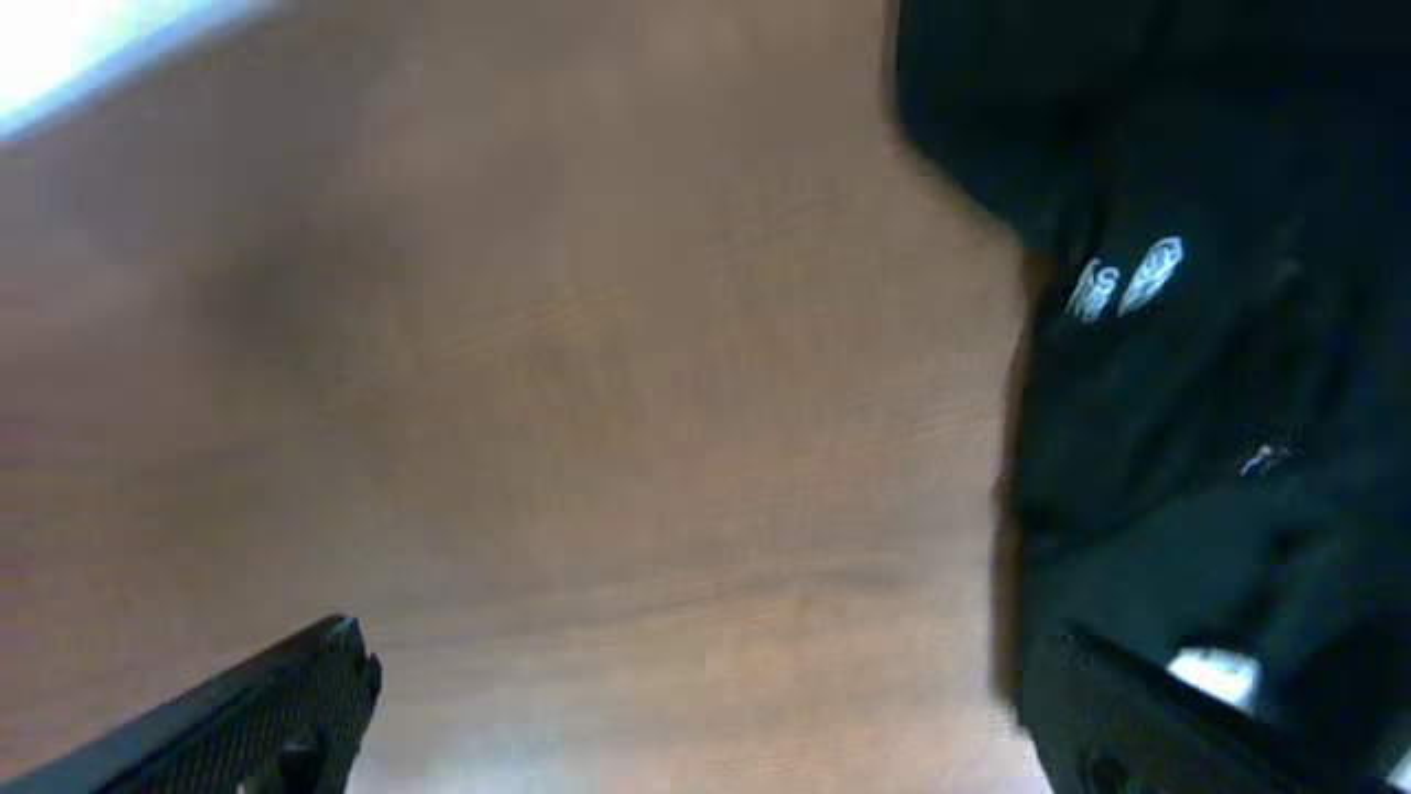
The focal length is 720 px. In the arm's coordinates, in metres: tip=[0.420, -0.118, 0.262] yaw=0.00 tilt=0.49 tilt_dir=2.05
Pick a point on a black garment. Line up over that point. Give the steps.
Black garment: pixel (1143, 122)
Where the gripper would land: (829, 469)
Error right in the picture ~ 0.128 m
Error up in the picture ~ 0.150 m
Picture right, in the arm's axes = (cos(yaw), sin(yaw)) = (cos(0.00), sin(0.00)) = (1.000, 0.000)
Picture up, in the arm's axes = (-sin(yaw), cos(yaw)) = (0.000, 1.000)
Move = error right * picture right + error up * picture up = 0.128 * (1.000, 0.000) + 0.150 * (0.000, 1.000) = (0.128, 0.150) m
Target = tip + move = (0.420, -0.118) + (0.128, 0.150) = (0.548, 0.032) m
Length of the move = sqrt(0.128**2 + 0.150**2) = 0.197 m
Lined up before moving (within 0.02 m)? 0.197 >= 0.02, so no
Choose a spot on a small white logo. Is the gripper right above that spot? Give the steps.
Small white logo: pixel (1154, 274)
Where the gripper would land: (829, 469)
Error right in the picture ~ 0.134 m
Error up in the picture ~ 0.088 m
Picture right, in the arm's axes = (cos(yaw), sin(yaw)) = (cos(0.00), sin(0.00)) = (1.000, 0.000)
Picture up, in the arm's axes = (-sin(yaw), cos(yaw)) = (0.000, 1.000)
Move = error right * picture right + error up * picture up = 0.134 * (1.000, 0.000) + 0.088 * (0.000, 1.000) = (0.134, 0.088) m
Target = tip + move = (0.420, -0.118) + (0.134, 0.088) = (0.554, -0.030) m
Length of the move = sqrt(0.134**2 + 0.088**2) = 0.160 m
Lined up (within 0.02 m)? 0.160 >= 0.02, so no
